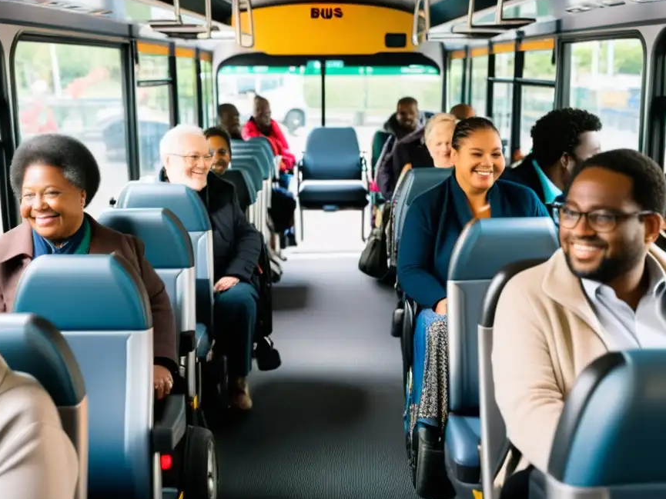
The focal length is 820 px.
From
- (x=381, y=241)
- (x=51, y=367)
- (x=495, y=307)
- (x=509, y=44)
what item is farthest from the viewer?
(x=509, y=44)

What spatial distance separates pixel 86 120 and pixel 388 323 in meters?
3.42

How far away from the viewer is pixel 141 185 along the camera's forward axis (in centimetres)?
372

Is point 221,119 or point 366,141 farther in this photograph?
point 366,141

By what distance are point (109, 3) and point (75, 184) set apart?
83.6 inches

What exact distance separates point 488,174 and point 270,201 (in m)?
4.97

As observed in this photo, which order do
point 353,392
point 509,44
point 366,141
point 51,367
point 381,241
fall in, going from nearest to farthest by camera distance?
point 51,367 < point 353,392 < point 381,241 < point 509,44 < point 366,141

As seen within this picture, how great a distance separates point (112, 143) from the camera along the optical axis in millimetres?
7047

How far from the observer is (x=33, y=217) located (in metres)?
2.52

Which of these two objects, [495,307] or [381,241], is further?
[381,241]

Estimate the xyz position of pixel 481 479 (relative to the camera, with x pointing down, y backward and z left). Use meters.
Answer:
(0.66, -2.34, -0.43)

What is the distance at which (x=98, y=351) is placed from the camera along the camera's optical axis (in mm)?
2249

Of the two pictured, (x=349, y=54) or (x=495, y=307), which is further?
(x=349, y=54)

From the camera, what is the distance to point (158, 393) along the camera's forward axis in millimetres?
2588

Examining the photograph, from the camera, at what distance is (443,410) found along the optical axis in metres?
2.83

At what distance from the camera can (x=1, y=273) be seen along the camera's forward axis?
2.48m

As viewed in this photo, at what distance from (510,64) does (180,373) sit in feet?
19.1

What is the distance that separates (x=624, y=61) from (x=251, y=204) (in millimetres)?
2713

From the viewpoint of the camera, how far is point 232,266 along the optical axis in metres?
4.34

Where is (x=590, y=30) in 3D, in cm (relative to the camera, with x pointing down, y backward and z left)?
(-147, -540, -172)

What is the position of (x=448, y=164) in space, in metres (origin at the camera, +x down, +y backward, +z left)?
(-0.57, -5.47, -0.78)

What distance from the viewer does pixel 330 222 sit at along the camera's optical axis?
10.4m

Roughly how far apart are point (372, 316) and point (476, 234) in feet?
11.9
